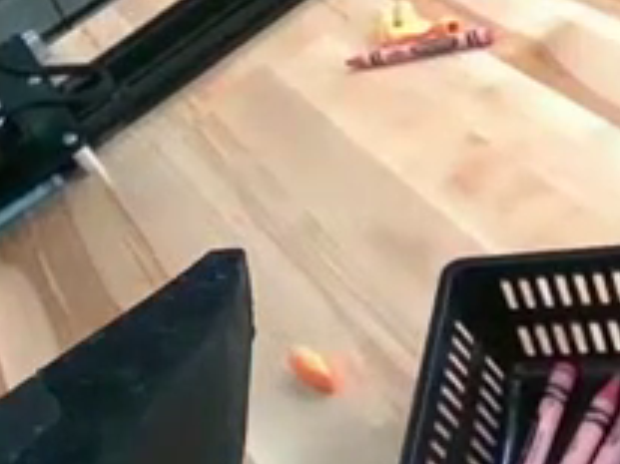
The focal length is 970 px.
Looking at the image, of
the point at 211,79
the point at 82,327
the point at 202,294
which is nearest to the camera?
the point at 202,294

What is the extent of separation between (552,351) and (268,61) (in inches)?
12.66

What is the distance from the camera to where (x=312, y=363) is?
1.401 feet

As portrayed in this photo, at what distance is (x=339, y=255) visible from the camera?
1.564ft

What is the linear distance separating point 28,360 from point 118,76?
0.231 metres

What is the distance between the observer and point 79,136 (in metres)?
0.625

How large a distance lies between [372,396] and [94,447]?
0.354m

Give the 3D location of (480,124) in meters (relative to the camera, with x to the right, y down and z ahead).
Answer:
(0.089, -0.056, 0.495)

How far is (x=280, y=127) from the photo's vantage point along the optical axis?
571mm

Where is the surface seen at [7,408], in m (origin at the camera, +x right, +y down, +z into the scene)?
(-0.021, 0.012, 0.070)

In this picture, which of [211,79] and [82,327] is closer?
[82,327]

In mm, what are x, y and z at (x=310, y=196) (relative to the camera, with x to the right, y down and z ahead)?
(1, -20, 517)

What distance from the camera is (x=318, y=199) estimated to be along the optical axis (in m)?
0.511

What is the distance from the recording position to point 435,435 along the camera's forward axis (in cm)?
33.1

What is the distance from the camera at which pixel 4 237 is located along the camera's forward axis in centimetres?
62.2

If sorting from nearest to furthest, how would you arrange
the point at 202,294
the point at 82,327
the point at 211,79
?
the point at 202,294 < the point at 82,327 < the point at 211,79

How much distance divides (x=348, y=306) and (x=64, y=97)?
29.5 centimetres

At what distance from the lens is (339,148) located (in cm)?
53.3

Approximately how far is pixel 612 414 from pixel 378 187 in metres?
0.186

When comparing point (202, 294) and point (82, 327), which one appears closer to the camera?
point (202, 294)

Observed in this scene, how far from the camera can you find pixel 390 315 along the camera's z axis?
0.435 meters

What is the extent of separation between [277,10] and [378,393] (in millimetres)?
337
